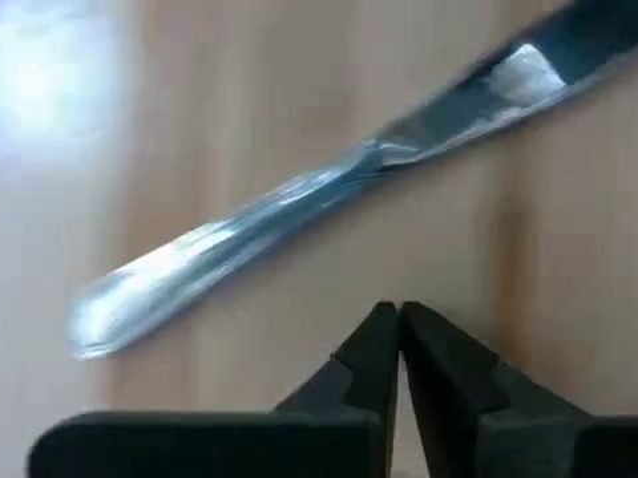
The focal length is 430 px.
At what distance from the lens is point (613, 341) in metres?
0.090

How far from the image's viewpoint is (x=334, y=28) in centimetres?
11.4

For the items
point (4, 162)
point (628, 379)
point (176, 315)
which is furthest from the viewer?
point (4, 162)

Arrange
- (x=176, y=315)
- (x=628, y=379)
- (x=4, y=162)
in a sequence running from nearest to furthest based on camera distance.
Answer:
(x=628, y=379), (x=176, y=315), (x=4, y=162)

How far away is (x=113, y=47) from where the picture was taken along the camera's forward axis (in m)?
0.136

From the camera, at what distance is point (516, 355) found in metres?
0.097

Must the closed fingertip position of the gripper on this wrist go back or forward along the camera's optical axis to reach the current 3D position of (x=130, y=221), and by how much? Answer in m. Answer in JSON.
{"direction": "forward", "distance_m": 0.024}

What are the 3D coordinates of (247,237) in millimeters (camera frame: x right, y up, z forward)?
(-18, 1, 117)

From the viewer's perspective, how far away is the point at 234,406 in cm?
11.9

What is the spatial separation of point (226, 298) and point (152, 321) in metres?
0.023

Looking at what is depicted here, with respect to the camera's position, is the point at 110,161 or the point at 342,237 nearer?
the point at 342,237

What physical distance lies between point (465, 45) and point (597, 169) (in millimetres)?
43

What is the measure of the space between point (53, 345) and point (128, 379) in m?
0.028

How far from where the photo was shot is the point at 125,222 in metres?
0.132

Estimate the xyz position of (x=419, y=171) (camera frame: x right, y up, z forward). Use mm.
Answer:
(25, 17, 106)

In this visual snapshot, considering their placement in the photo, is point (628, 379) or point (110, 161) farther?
point (110, 161)

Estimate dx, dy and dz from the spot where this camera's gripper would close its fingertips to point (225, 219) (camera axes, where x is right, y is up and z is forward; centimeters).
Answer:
(-4.7, 2.5, 1.4)

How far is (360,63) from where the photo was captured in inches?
4.38

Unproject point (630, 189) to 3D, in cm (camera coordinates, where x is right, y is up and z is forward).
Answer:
(7.1, 1.1, 9.0)

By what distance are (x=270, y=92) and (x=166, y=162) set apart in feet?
0.120

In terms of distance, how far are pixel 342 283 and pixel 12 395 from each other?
11.2 centimetres

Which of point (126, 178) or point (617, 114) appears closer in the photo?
point (617, 114)

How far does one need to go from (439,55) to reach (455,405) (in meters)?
0.083

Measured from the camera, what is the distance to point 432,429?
2.99 inches

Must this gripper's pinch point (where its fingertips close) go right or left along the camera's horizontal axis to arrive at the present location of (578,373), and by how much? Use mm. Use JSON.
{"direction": "right", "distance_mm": 38}

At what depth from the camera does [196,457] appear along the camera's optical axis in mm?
35

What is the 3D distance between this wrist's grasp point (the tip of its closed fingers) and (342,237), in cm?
2.6
